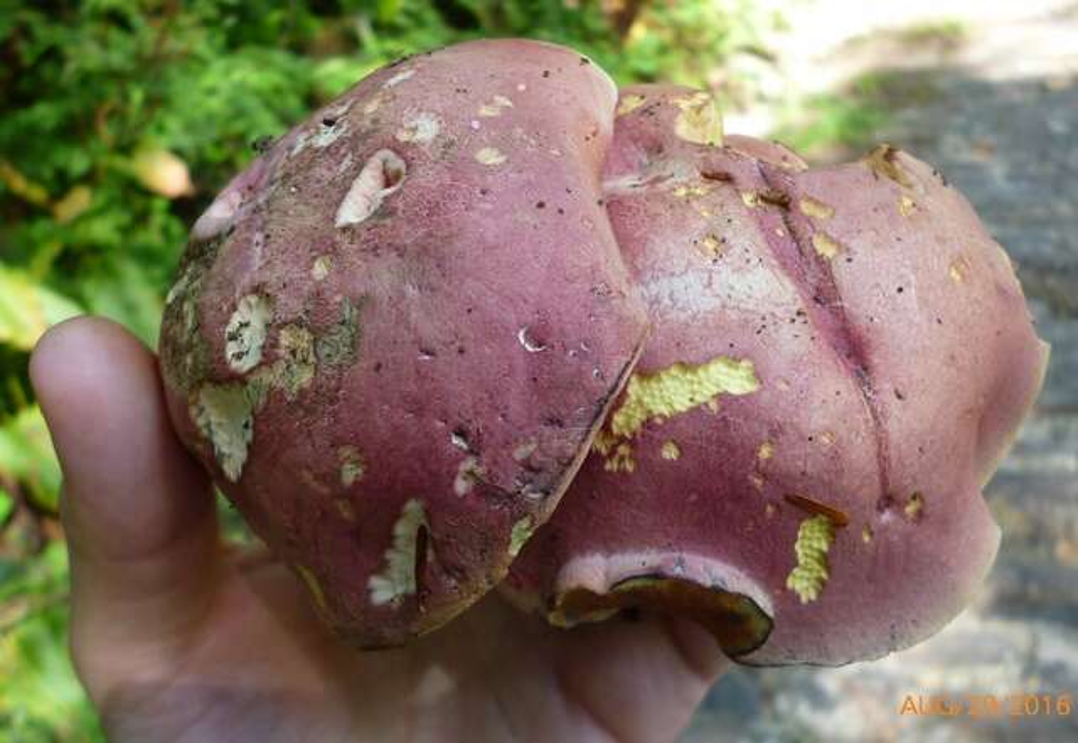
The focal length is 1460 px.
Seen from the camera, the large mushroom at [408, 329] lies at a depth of 26.2 centimetres.
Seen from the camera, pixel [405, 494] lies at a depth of 26.5 centimetres.
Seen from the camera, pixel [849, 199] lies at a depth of 29.0 centimetres.
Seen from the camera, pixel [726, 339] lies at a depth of 27.5 centimetres.
